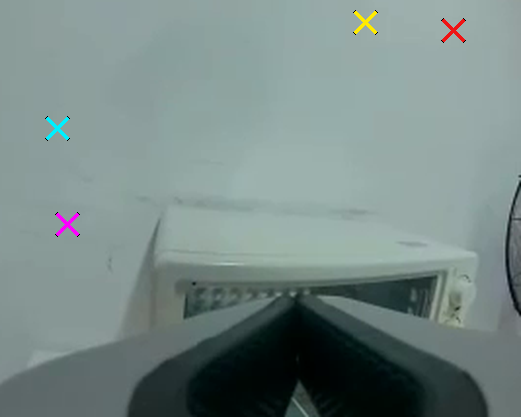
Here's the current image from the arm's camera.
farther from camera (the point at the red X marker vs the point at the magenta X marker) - the point at the red X marker
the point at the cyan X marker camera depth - 16 inches
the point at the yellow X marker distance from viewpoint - 22 inches
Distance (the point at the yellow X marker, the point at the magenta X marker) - 28 inches
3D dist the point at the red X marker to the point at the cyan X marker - 40 inches
